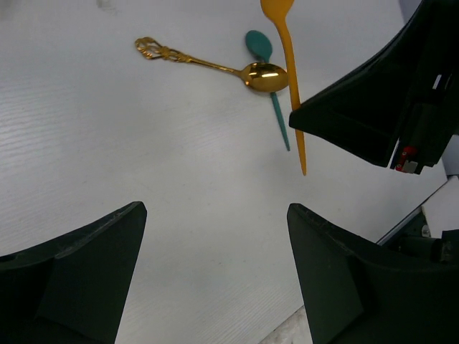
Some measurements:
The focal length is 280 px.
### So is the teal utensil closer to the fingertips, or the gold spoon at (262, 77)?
The gold spoon

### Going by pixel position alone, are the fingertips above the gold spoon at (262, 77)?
No

